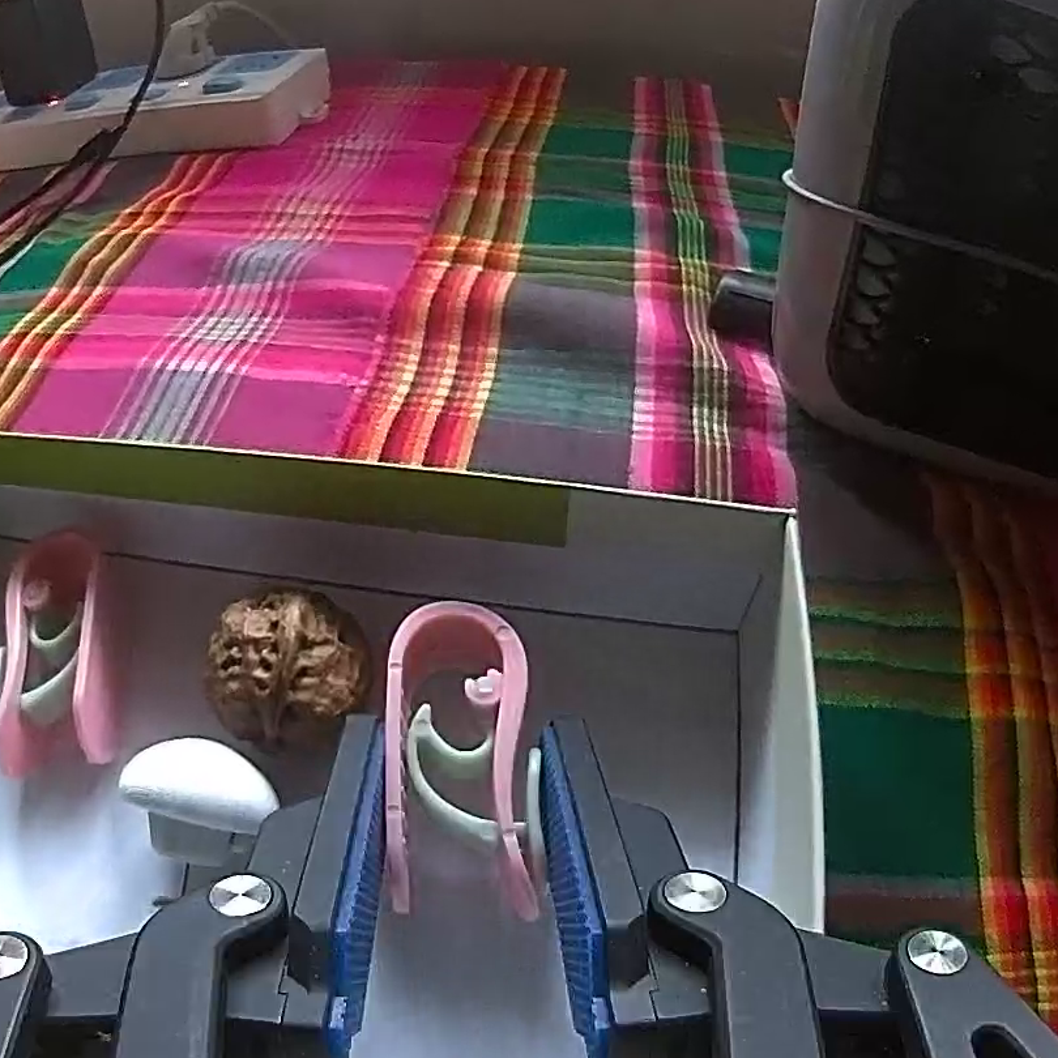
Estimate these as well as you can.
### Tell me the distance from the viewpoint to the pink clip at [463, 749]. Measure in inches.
4.7 inches

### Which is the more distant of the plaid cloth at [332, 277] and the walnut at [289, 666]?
the plaid cloth

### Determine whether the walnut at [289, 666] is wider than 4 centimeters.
no

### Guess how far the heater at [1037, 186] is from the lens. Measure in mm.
111 millimeters

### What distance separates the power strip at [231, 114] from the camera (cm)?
30.2 centimeters

